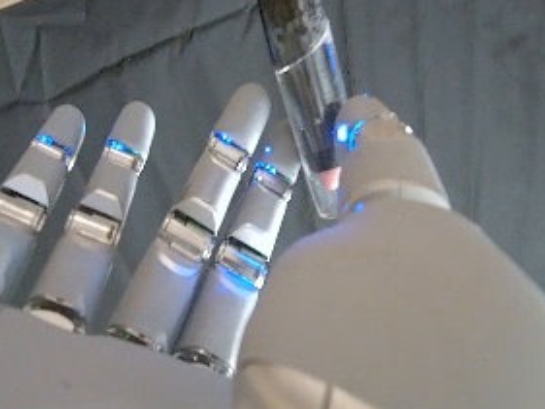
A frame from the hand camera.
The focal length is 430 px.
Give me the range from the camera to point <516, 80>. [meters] 0.701 m
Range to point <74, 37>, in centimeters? 48.8 cm
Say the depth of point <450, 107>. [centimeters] 69.9 cm
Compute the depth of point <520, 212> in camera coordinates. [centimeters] 78.4 cm
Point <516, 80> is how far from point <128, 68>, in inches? 21.8 in
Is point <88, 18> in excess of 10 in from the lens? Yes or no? Yes
